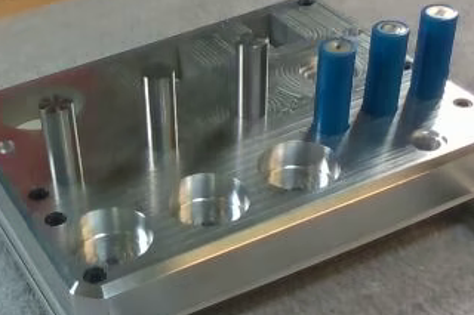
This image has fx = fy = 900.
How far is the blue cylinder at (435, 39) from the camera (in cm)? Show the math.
Physical size ~ 4.7 cm
Edge pixels: (425, 99), (441, 4)
Apparent size = sqrt((441 - 425)**2 + (99 - 4)**2) = 96 px
Distance from the camera = focal length * physical size / apparent size = 900 * 4.7 / 96 = 44.1 cm
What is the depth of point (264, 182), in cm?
42.5
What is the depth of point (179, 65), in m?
0.535
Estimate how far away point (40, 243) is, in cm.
40.6
